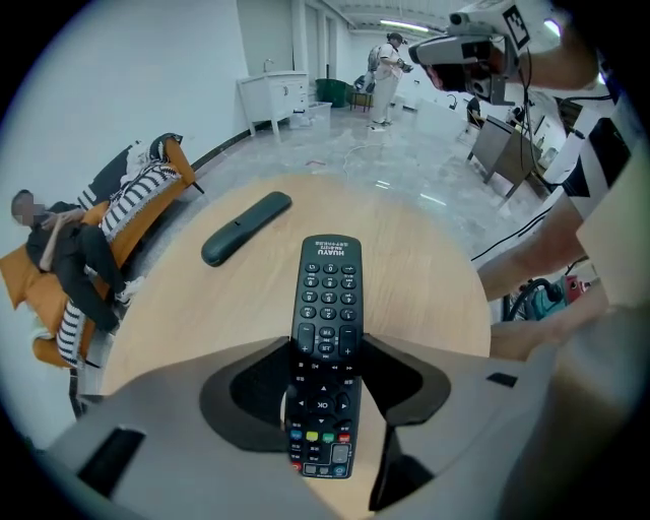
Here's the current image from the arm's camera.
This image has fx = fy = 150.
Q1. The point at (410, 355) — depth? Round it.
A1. In this image, the depth of the point at (410, 355) is roughly 6 centimetres.

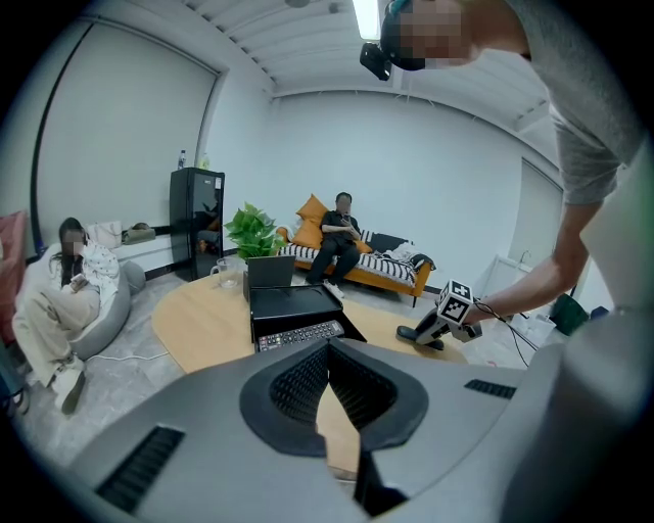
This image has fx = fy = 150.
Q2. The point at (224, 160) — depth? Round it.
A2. In this image, the depth of the point at (224, 160) is roughly 157 centimetres.

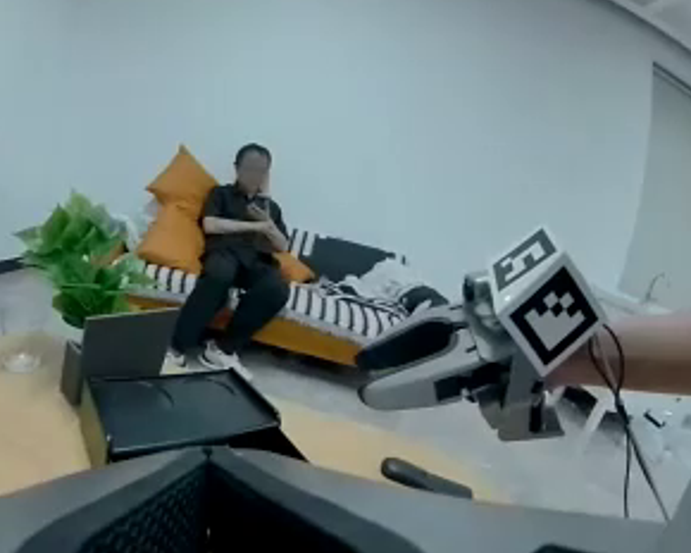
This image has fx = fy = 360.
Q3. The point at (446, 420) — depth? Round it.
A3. In this image, the depth of the point at (446, 420) is roughly 183 centimetres.

